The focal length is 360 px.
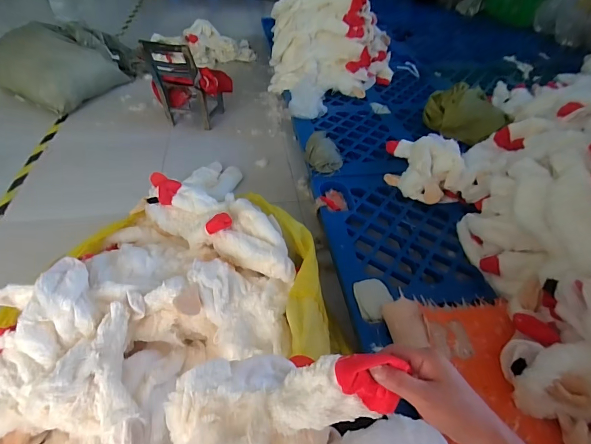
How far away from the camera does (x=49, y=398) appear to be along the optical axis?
0.692 meters

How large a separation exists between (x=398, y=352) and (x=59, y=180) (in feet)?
5.704

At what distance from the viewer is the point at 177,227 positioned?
1168 mm

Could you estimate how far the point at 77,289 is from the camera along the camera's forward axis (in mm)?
849

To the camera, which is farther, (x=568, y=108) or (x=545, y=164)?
(x=568, y=108)

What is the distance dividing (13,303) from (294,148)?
1379 mm

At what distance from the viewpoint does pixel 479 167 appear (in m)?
1.498

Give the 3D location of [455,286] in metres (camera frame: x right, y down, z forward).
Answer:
(0.483, 0.194, 1.083)

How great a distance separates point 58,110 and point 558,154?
235.4cm

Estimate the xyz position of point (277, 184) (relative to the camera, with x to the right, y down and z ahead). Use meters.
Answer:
(-0.085, -0.171, 1.660)

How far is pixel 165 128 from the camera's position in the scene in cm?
201.1

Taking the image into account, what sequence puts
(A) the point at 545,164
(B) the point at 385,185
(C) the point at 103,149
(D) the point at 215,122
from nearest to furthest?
(A) the point at 545,164 → (B) the point at 385,185 → (C) the point at 103,149 → (D) the point at 215,122

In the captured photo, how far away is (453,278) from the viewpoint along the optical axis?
43.88 inches

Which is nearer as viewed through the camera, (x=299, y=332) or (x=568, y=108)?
(x=299, y=332)

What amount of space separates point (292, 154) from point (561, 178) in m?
1.171

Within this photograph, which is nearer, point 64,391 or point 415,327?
point 64,391

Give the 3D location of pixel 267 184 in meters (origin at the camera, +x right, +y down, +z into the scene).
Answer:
(-0.129, -0.171, 1.650)

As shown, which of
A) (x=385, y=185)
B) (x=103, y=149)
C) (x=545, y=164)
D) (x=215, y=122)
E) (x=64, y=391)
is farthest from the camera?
(x=215, y=122)

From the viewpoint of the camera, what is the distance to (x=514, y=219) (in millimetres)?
1075

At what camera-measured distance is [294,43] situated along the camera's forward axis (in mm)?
2166

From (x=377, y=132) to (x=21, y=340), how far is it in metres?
1.612

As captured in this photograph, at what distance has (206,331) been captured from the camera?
0.945 m

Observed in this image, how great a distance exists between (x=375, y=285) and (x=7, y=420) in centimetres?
90.3
